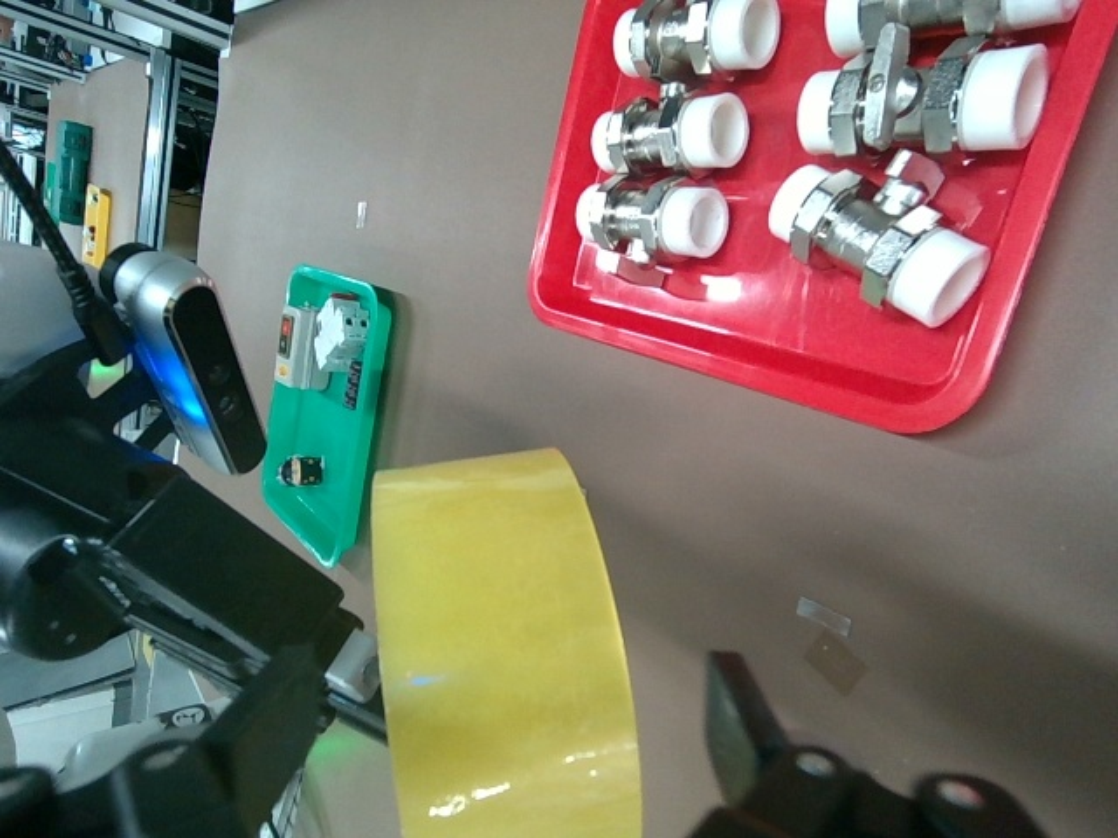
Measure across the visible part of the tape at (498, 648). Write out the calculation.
Real size: about 6.2 cm
Edge pixels: (381, 670), (623, 638)
Size in the image = sqrt((623 - 381)^2 + (670 - 638)^2) = 244 px
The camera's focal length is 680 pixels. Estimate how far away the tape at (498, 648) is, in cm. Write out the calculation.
Distance = focal length * real size / size in the image = 680 * 6.2 / 244 = 17.3 cm
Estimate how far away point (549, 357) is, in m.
0.55
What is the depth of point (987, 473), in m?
0.32
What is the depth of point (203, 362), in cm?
28.2
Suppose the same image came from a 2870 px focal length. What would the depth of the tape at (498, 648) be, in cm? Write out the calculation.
Distance = focal length * real size / size in the image = 2870 * 6.2 / 244 = 72.9 cm
